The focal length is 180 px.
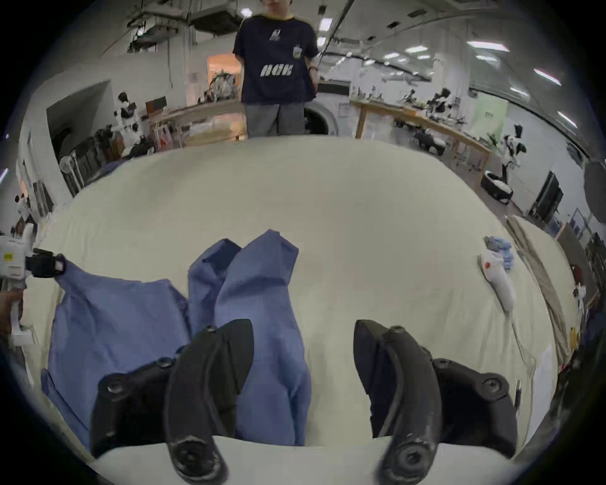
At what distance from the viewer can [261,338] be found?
0.525 ft

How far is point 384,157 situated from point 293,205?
423 millimetres

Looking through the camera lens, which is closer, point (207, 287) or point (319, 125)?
point (207, 287)

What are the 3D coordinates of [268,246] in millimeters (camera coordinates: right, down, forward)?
(-42, 5, 213)

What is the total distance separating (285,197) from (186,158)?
421 mm

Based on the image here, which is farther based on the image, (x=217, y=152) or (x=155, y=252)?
(x=217, y=152)

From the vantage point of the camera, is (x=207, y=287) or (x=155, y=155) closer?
(x=207, y=287)

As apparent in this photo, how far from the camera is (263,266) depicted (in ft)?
0.643

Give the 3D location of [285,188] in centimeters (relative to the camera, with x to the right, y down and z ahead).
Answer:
(-3.6, -11.2, 35.4)

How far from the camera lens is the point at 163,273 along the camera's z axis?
8.19 inches

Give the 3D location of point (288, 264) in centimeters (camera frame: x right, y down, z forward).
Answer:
(-1.8, 2.7, 22.3)

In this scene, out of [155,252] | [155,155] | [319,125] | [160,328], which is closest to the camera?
[160,328]

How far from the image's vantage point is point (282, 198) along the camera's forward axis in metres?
0.328

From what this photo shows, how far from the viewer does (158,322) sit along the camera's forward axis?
0.159 m

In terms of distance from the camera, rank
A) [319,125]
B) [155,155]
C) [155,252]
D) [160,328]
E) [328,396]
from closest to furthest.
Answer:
[328,396], [160,328], [155,252], [155,155], [319,125]

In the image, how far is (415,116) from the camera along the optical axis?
0.881m

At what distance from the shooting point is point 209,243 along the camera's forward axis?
0.250 meters

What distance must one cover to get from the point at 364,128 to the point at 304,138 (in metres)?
0.778

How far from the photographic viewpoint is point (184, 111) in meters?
0.975

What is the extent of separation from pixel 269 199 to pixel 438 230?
34.7cm

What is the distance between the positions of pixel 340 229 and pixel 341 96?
3.564 feet

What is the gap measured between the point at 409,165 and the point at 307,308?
597 millimetres

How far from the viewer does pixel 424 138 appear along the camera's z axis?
275.4 centimetres
